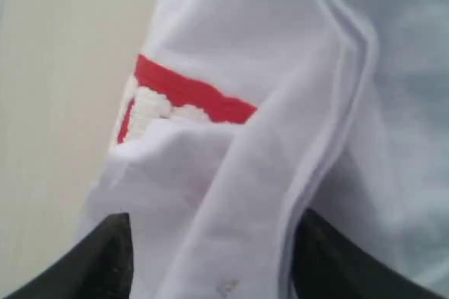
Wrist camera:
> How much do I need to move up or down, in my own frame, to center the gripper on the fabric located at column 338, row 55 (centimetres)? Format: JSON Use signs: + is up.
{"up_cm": 5.3}
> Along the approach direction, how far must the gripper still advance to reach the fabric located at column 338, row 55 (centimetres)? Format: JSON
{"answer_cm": 3.3}
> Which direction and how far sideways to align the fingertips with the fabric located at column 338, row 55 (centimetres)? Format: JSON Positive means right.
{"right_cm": 4.5}
